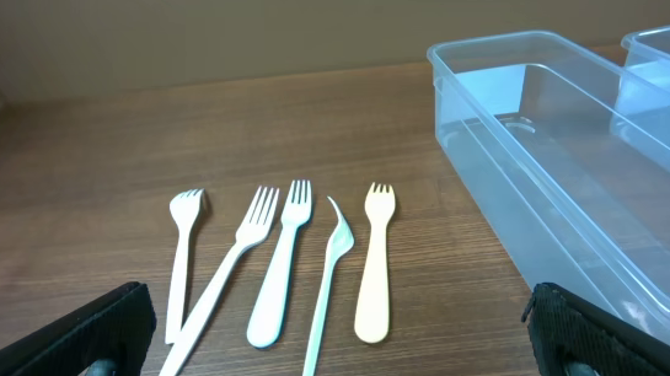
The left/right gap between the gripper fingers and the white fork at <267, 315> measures 2 inches to the left.
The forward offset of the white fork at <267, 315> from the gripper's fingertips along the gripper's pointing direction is 5 inches.
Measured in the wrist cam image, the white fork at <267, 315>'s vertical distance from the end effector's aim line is 6 inches down.
